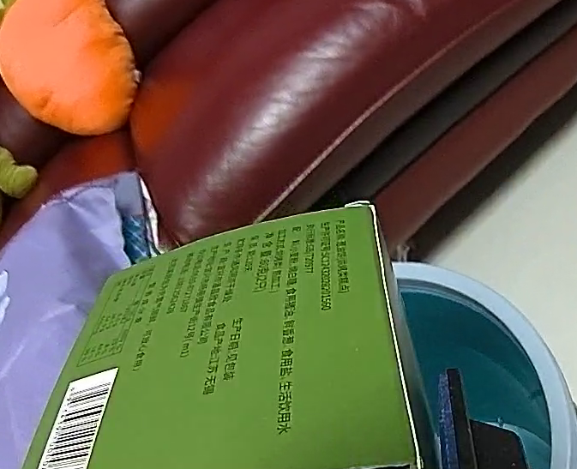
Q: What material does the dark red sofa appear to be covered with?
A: The dark red sofa appears to be covered with leather or a similar glossy material.
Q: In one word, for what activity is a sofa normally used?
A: Sitting
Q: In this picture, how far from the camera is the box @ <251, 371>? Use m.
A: Approximately 0.124 metres
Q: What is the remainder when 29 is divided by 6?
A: The remainder is 5.
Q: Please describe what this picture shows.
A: The picture shows a green box with printed Chinese text and a barcode in front of a dark red sofa, with a teal round container, a purple item and a plump orange object nearby.
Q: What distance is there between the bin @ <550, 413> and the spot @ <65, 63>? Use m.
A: Approximately 0.892 metres
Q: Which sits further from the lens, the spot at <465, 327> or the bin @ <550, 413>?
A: The spot at <465, 327>
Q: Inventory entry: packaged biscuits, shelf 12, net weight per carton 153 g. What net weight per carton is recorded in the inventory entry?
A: The recorded net weight per carton is 153 g.
